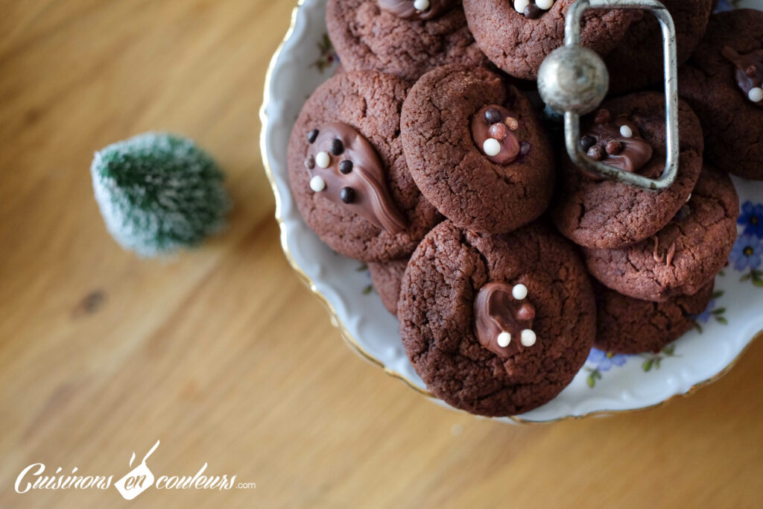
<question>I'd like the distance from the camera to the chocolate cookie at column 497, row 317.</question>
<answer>245 mm.</answer>
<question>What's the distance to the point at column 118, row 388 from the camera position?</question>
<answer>327 mm.</answer>
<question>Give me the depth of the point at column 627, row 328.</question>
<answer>270 mm.</answer>
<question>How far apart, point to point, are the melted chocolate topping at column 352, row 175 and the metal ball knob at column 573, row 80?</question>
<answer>85 mm.</answer>
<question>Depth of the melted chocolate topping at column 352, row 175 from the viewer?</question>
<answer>251 mm.</answer>
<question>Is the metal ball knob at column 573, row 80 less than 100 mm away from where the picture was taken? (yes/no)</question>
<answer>No.</answer>
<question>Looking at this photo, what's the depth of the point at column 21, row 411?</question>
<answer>328 mm.</answer>
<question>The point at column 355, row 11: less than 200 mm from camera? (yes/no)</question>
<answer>No.</answer>
